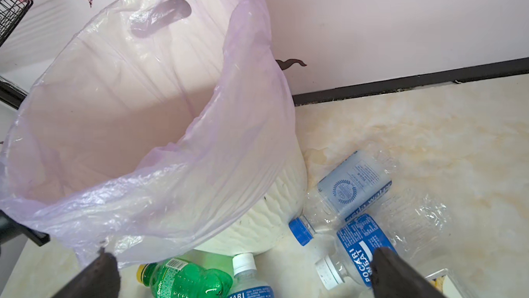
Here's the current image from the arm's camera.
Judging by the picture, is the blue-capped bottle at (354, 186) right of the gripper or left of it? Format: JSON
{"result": "right"}
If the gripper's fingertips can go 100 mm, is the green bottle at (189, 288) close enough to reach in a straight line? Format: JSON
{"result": false}
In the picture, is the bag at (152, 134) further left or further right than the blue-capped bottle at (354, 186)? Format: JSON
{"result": "left"}
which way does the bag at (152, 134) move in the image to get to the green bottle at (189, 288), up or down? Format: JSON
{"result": "down"}
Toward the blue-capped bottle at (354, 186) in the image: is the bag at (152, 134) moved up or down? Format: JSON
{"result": "down"}
